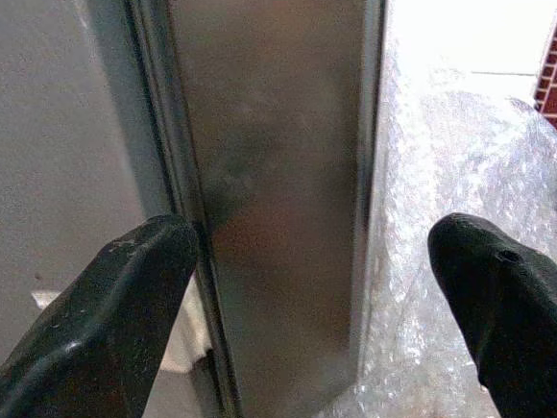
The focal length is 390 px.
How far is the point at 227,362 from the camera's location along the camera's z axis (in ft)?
0.495

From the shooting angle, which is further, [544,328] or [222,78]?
[222,78]

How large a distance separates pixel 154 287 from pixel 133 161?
1.61 inches

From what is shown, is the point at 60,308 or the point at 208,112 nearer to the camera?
the point at 60,308

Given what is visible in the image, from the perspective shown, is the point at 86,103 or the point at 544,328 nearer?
the point at 544,328

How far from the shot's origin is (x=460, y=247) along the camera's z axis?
0.085m

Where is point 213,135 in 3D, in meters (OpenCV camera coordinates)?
(-0.017, -0.019, 0.103)

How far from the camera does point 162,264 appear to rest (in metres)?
0.080

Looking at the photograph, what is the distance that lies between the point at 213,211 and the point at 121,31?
5.1 centimetres

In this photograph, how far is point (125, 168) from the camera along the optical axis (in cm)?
10.2

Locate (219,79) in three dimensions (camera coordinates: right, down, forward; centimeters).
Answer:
(-1.4, -3.2, 9.6)

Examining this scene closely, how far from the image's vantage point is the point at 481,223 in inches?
3.51

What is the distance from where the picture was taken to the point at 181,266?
91 millimetres

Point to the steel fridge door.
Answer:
(279, 178)

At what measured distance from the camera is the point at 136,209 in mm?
108

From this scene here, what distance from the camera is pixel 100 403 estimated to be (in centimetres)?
6.1

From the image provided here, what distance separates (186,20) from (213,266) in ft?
0.232
